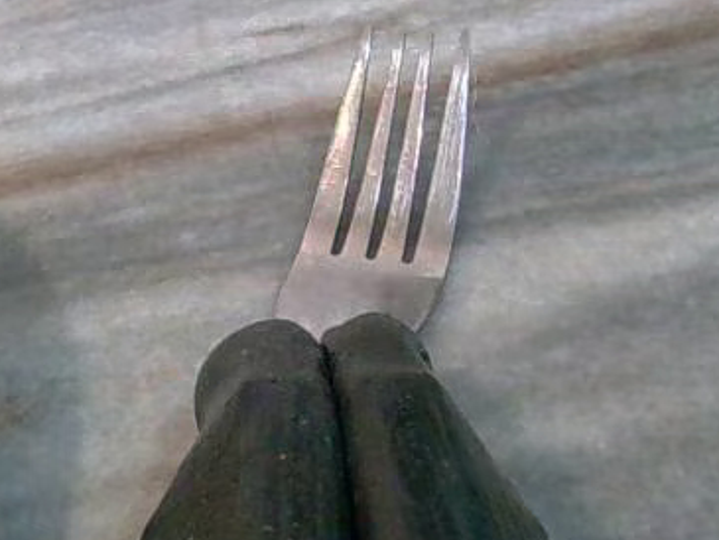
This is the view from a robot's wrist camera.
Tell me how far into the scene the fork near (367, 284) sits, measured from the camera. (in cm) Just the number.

11.7

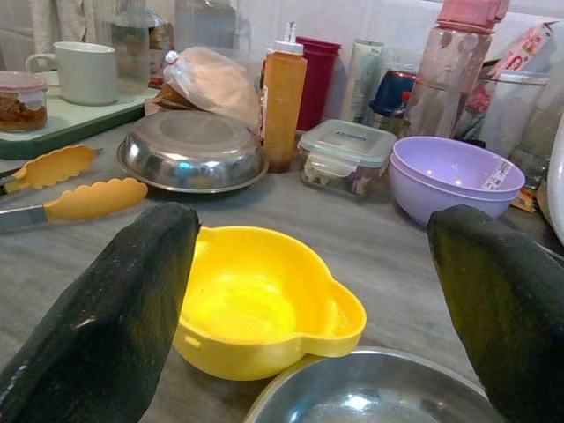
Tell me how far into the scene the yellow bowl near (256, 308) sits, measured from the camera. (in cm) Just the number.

24.8

